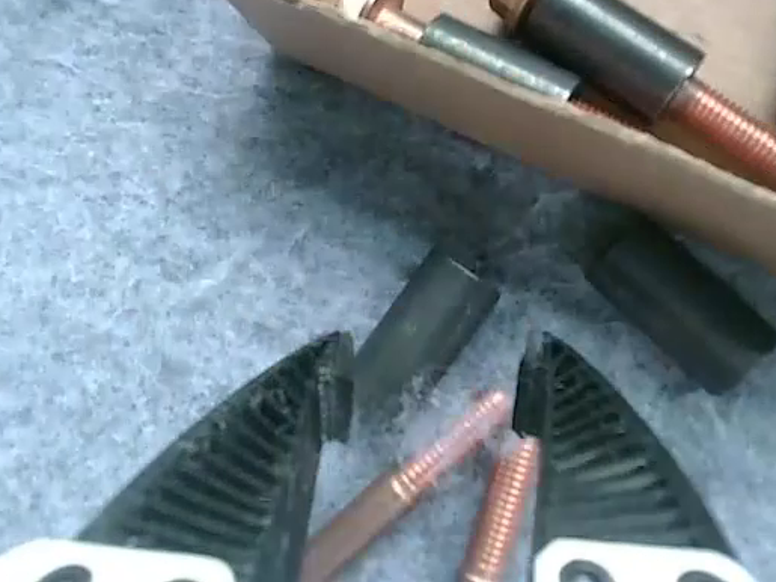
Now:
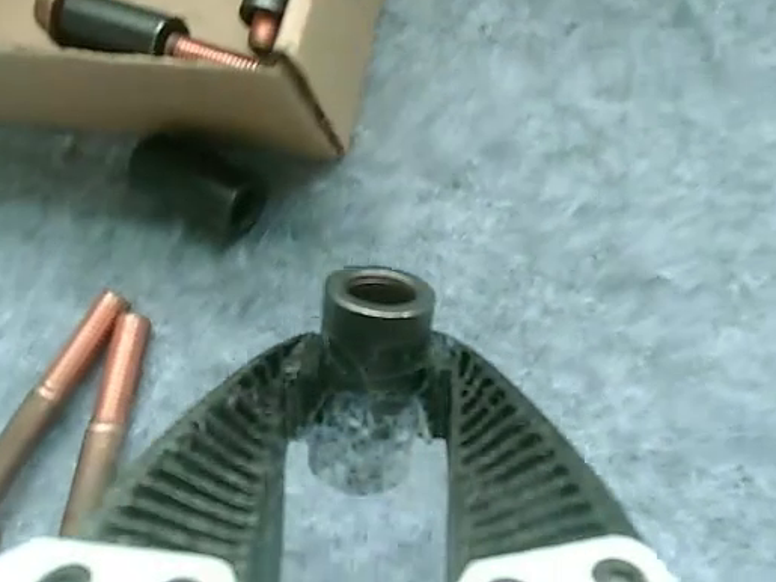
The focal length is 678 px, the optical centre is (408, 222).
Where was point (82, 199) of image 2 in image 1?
[487, 249]
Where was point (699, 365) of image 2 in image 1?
out of view
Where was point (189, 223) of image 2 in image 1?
[634, 336]
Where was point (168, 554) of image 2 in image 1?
on the gripper
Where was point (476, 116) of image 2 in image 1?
out of view
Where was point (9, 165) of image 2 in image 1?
[393, 166]
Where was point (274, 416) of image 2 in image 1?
on the gripper
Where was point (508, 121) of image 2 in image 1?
out of view
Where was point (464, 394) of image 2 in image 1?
on the gripper
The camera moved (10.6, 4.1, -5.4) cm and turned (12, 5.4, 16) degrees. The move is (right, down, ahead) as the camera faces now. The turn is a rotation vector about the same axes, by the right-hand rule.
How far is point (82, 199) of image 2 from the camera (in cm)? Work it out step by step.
In image 1: (487, 249)
Lens distortion: small
Corrected for the turn = (487, 249) rotated by (-12, -5.4, -16) degrees = (449, 377)
Shift in x = 449 − 82 = 367 px
Pixels from centre = 449 − 408 = 41 px
Depth = (focal length × move right − pixels from centre × move ahead) / shift = (678 × 10.6 − 41 × (-5.4)) / 367 = (7186.8 − (-221.4)) / 367 = 7408.2 / 367 = 20.2 cm
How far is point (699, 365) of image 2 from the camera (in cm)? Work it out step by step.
In image 1: out of view, so can't triangulate
Depth by eye ≈ 16.1 cm
